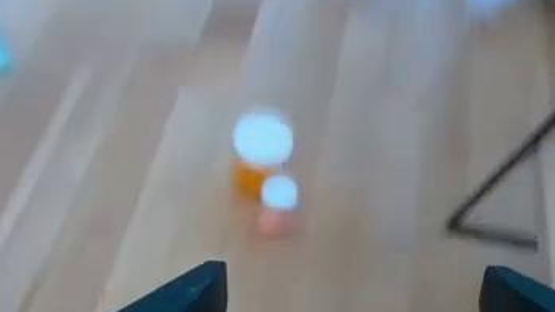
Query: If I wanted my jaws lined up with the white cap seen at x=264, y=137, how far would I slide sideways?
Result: 47 millimeters to the left
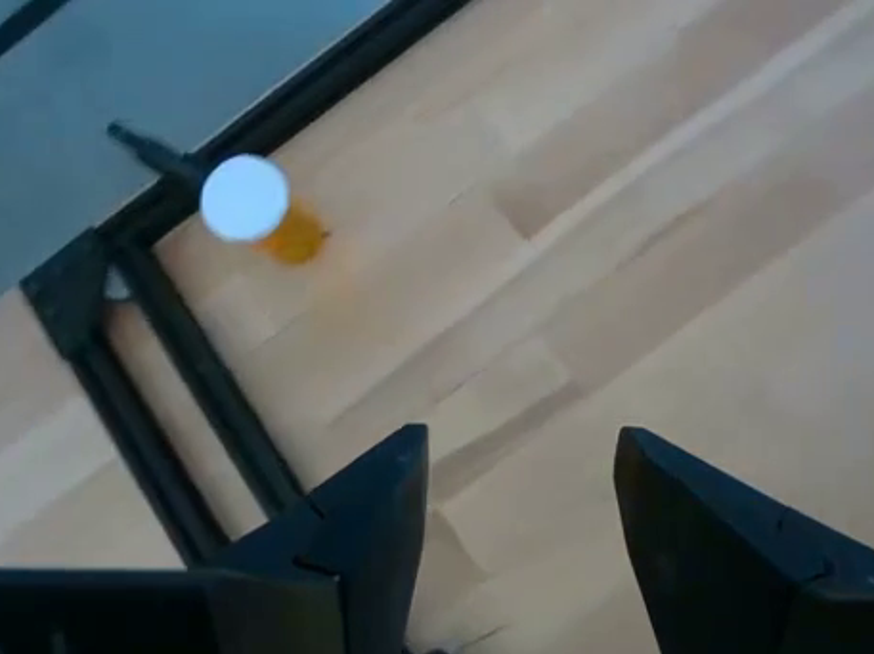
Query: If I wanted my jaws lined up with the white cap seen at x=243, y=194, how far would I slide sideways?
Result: 129 millimeters to the left
